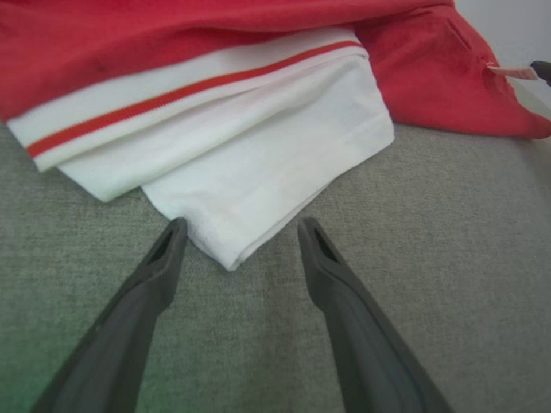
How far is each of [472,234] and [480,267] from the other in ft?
0.060

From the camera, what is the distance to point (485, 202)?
185 mm

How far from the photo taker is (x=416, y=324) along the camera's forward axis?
0.125 metres

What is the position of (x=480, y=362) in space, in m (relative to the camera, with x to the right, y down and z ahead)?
(0.092, 0.070, 0.136)

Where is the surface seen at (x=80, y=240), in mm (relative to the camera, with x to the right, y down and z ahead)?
(-58, 10, 76)

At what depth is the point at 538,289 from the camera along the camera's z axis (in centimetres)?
17.5

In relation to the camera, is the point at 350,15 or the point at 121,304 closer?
the point at 121,304

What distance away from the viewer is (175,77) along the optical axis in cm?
8.9

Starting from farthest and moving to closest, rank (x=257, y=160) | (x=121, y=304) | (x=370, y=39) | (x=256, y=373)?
(x=370, y=39)
(x=257, y=160)
(x=256, y=373)
(x=121, y=304)

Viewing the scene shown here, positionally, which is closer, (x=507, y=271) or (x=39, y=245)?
(x=39, y=245)

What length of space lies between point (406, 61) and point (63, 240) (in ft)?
0.615

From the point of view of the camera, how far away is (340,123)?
0.461ft

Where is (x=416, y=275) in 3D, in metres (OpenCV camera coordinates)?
(0.062, 0.031, 0.134)

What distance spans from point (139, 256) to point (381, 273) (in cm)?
9.6

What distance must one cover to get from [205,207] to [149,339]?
44 mm

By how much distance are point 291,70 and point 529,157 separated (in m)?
0.241

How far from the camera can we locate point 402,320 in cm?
12.2

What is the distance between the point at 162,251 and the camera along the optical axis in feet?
0.270

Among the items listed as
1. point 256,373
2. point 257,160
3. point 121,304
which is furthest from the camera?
point 257,160

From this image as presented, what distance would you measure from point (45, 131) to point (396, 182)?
0.497ft

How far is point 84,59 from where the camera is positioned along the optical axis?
0.070 metres

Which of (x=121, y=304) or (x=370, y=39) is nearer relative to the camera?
(x=121, y=304)

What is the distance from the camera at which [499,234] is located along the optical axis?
176 millimetres
